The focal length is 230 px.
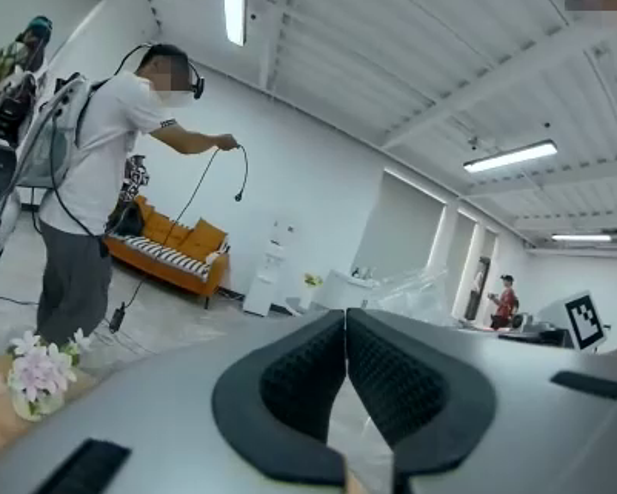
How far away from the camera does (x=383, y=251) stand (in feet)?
12.06

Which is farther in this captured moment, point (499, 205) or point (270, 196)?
point (499, 205)

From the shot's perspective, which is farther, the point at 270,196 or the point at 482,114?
the point at 270,196

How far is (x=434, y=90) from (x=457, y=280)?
12.474ft

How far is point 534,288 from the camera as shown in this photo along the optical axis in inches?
151.43

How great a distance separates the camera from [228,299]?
2.95 meters

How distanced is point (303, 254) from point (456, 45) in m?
2.99

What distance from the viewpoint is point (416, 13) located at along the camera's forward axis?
1.08 m

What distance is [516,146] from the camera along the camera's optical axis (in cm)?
199.4

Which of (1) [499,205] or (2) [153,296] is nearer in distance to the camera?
(2) [153,296]

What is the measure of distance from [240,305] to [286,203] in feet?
4.75

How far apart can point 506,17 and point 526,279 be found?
556.0 cm

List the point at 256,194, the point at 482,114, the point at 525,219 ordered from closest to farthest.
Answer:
the point at 482,114 → the point at 256,194 → the point at 525,219

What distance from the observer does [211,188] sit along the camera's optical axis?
293.1 centimetres

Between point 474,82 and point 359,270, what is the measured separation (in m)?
2.83

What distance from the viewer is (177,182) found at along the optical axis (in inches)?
111.31

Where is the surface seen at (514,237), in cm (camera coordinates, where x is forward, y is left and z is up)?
(432.8, -493.6, -0.4)

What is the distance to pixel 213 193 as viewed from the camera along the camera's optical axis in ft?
9.66

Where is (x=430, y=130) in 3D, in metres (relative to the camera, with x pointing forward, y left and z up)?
(2.530, -1.606, 1.527)

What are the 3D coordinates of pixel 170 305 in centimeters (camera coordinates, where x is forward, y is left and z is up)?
(213.3, 131.5, -58.8)

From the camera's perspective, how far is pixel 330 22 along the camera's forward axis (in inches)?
59.20

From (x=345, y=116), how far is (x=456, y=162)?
192.7 cm

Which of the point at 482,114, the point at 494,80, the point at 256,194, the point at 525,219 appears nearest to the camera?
the point at 494,80
